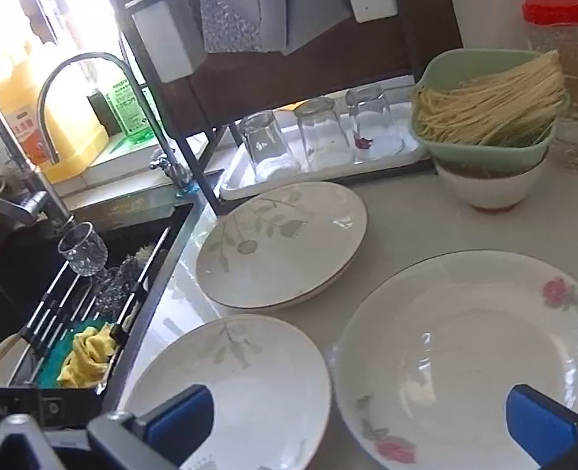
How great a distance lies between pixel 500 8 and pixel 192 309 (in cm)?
53.1

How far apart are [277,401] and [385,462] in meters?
0.120

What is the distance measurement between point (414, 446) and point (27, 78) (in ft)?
2.729

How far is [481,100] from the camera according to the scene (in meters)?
0.371

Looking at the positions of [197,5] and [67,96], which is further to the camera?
[67,96]

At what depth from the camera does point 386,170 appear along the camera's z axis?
532 millimetres

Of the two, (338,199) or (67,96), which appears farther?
(67,96)

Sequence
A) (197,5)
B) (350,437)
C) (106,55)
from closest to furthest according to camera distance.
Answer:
(350,437), (197,5), (106,55)

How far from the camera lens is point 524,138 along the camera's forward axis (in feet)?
1.175

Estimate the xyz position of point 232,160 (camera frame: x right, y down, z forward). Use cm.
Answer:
(-9.1, -11.8, 72.2)

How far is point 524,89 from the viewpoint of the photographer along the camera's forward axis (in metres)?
0.342

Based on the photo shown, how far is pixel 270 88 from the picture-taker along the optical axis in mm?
569

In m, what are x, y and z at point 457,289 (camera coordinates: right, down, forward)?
(0.137, 0.044, 0.355)

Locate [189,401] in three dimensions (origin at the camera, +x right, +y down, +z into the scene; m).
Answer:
(-0.028, 0.044, 0.116)

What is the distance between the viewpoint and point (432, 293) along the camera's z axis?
0.359 m

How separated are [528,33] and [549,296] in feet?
1.132

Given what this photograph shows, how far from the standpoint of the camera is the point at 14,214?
70.6 cm

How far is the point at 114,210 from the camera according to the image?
756 millimetres

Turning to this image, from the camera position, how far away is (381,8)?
1.365 ft

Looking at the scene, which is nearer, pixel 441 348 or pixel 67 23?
pixel 441 348

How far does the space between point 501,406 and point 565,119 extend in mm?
310

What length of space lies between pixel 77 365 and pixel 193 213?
269mm

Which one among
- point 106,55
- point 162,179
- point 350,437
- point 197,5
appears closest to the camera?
point 350,437
